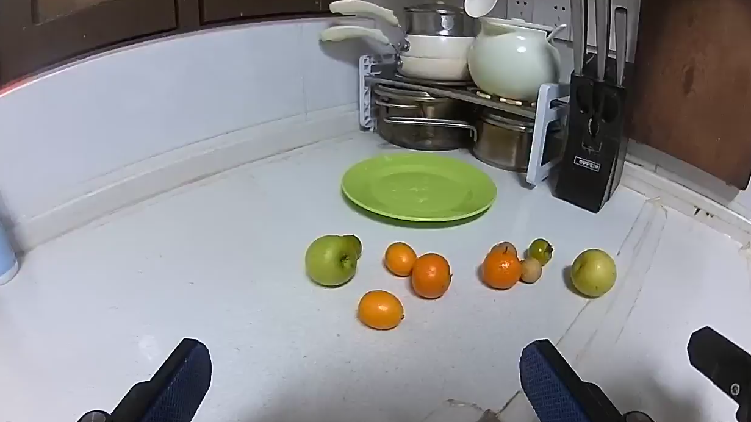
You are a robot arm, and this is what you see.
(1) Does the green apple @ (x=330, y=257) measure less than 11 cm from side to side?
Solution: yes
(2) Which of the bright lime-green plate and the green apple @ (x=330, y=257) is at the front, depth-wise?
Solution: green apple
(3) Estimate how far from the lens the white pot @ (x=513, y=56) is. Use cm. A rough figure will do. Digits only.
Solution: 49
